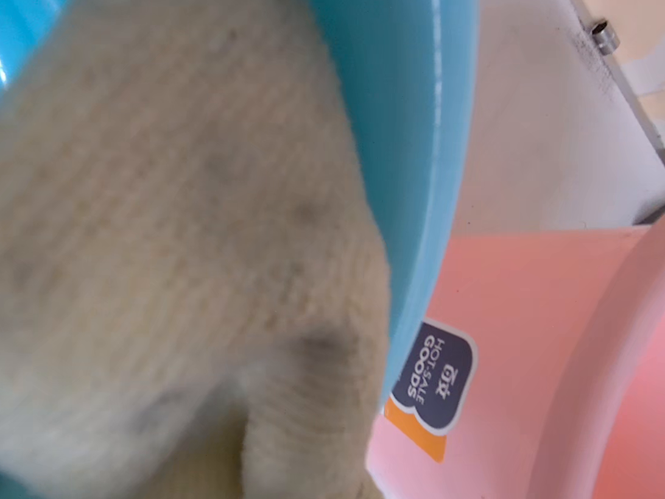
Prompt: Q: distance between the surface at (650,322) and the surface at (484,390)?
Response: It comes to 5.7cm.

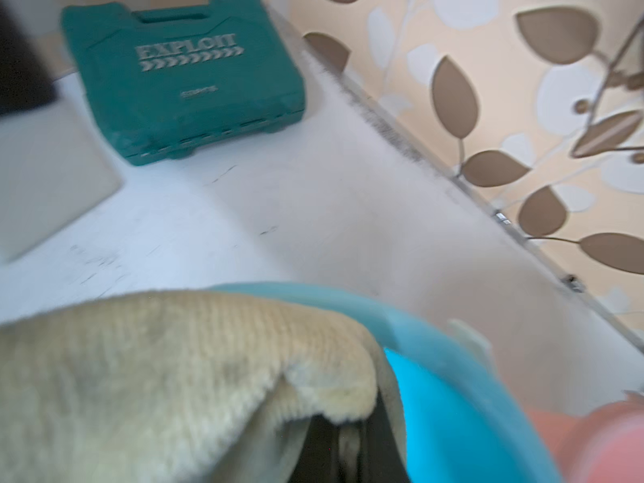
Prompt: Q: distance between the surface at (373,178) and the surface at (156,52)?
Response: It comes to 32.1cm.

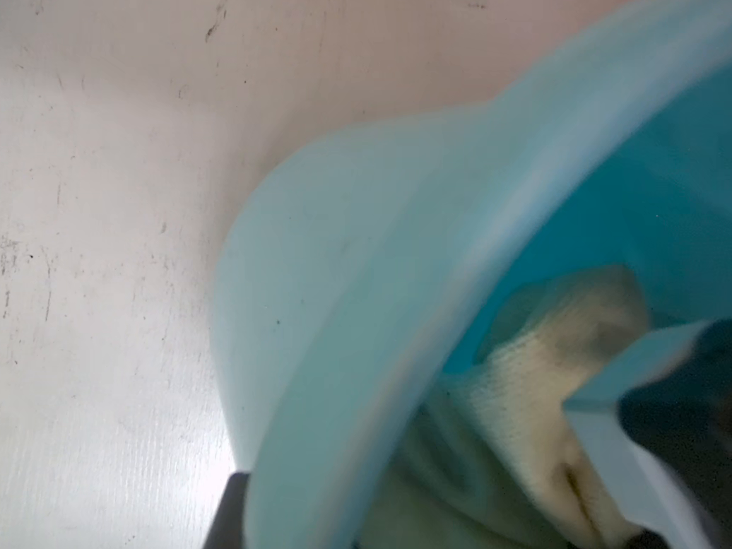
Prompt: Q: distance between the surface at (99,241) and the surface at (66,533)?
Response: It comes to 15.4cm.

